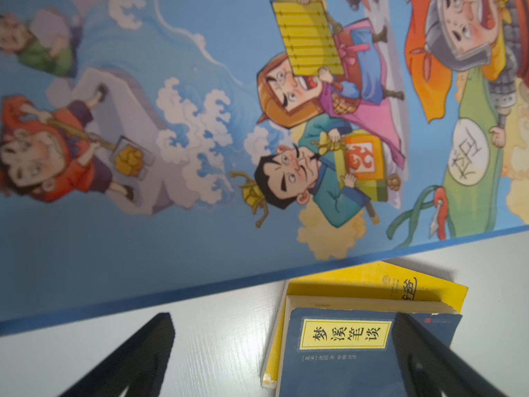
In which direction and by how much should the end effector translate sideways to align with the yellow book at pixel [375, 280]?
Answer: About 0.103 m right.
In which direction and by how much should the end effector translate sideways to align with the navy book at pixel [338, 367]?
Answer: About 0.058 m right.
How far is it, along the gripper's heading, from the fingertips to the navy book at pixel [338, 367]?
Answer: That'd be 0.072 m.
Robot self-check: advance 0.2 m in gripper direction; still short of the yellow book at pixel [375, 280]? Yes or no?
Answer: No.
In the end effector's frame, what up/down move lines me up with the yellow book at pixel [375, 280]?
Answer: Shift 0.104 m down.
